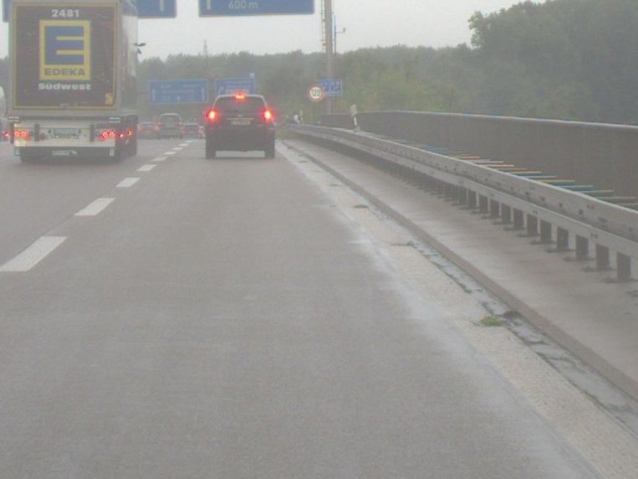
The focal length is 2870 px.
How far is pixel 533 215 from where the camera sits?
1190 inches

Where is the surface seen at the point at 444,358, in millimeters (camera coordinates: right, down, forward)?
(743, 698, 16989)

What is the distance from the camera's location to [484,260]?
2480cm

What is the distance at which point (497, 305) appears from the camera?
20576 millimetres

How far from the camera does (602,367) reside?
15576 mm

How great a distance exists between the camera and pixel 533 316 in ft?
64.3

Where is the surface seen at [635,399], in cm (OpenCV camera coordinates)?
(159, 80, 1453)

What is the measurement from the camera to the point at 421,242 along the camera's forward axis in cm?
2902

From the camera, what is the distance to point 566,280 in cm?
2169

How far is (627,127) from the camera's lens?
2906 cm

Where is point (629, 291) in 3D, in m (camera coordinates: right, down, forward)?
(2.20, 0.36, 20.42)

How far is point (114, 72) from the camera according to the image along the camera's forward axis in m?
64.9
